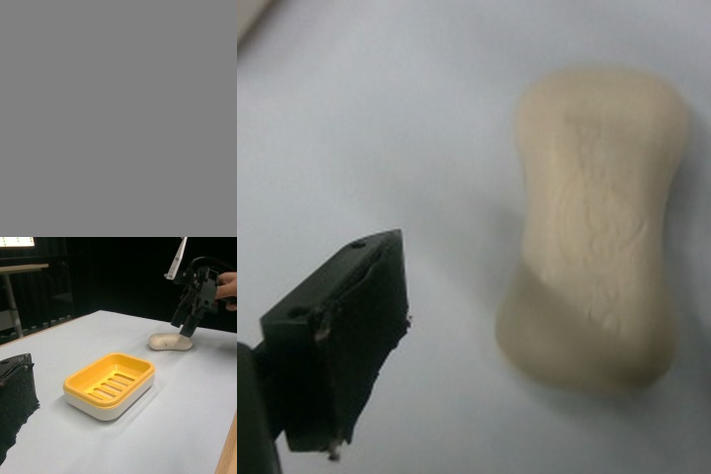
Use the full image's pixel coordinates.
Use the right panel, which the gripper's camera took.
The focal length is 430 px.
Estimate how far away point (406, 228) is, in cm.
15.0
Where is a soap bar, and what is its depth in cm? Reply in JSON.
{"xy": [599, 222], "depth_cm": 11.5}
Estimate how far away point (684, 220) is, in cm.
14.1
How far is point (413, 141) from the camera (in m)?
0.15
